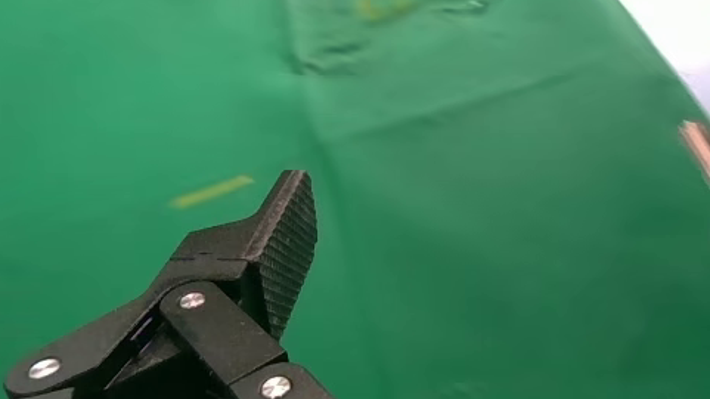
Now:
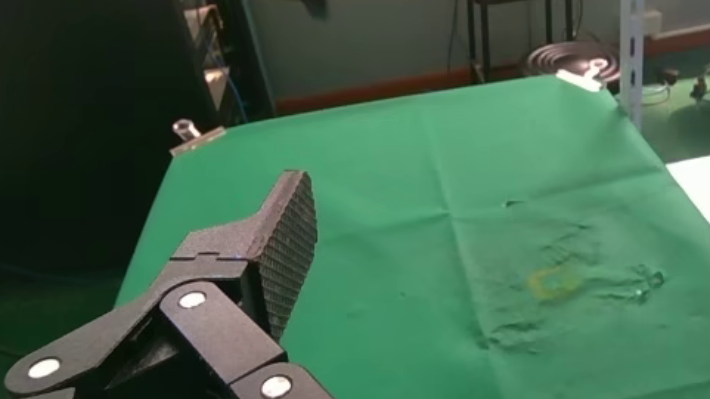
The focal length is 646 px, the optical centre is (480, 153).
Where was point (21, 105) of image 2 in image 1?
out of view
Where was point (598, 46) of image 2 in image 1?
out of view
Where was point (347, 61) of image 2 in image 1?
out of view
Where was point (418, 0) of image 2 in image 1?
out of view
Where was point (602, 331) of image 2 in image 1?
[431, 45]
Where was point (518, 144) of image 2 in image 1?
out of view
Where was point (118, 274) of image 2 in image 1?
hidden
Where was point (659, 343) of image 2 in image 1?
[490, 51]
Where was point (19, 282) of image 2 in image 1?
out of view
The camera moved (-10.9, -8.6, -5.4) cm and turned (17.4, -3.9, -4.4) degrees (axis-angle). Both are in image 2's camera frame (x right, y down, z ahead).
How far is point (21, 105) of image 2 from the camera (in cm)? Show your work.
In image 1: out of view, so can't triangulate
Estimated depth: about 165.5 cm
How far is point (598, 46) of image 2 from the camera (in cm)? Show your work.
In image 1: out of view, so can't triangulate
Estimated depth: about 194.1 cm
